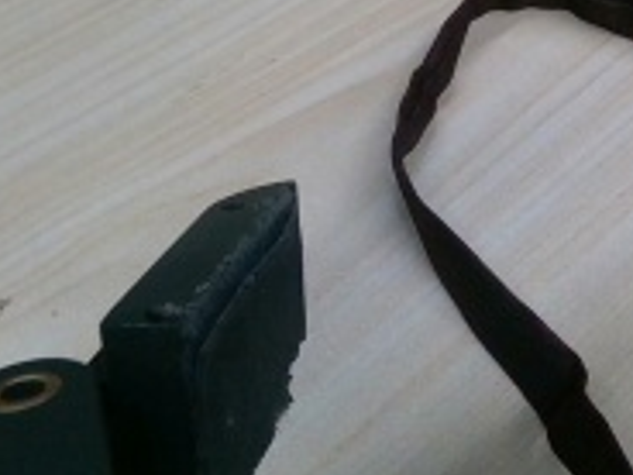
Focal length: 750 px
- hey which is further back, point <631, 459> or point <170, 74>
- Point <170, 74>.
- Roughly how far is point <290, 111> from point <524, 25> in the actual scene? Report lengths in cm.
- 6.5 cm.
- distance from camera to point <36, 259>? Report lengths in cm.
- 18.2 cm.
